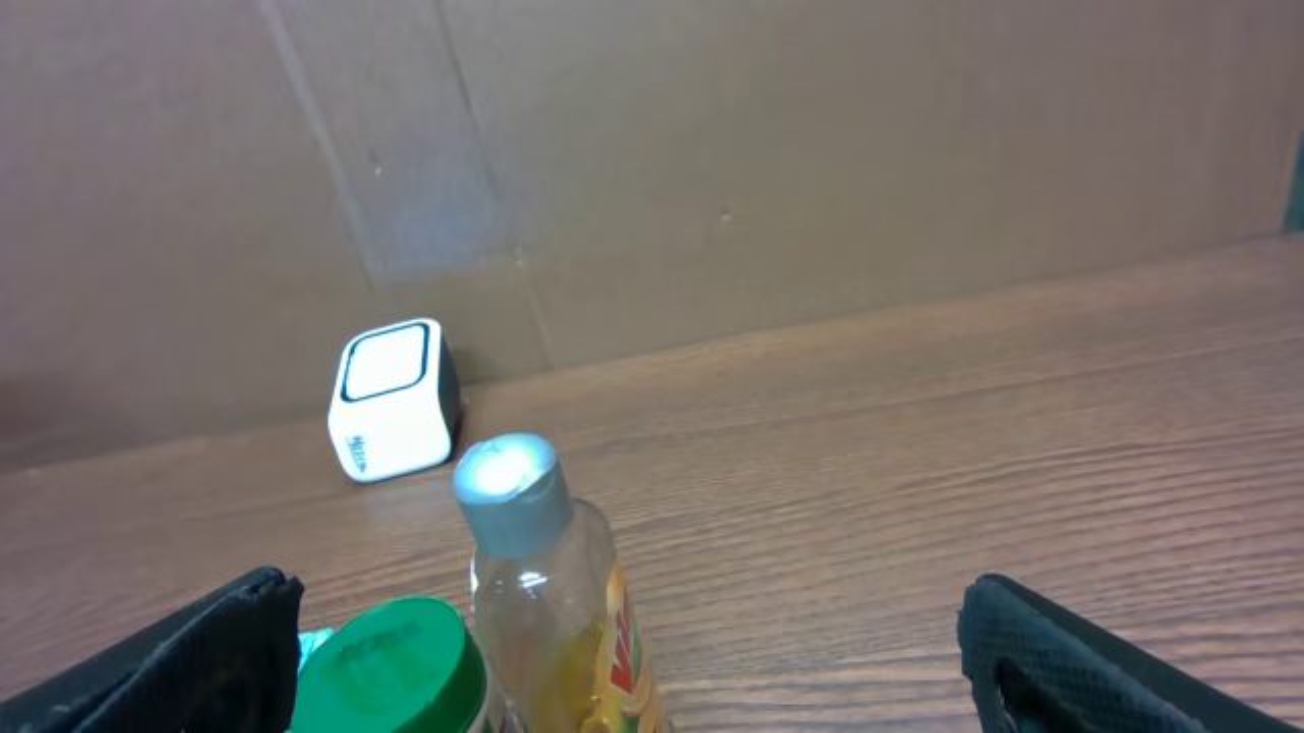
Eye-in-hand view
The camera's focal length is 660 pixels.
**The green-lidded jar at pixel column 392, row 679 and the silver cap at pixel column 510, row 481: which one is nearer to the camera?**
The silver cap is in front.

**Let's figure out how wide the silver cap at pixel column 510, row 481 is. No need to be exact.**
Around 3 centimetres, I'd say.

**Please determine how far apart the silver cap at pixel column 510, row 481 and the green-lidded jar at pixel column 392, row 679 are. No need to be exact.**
Estimated: 11 centimetres.

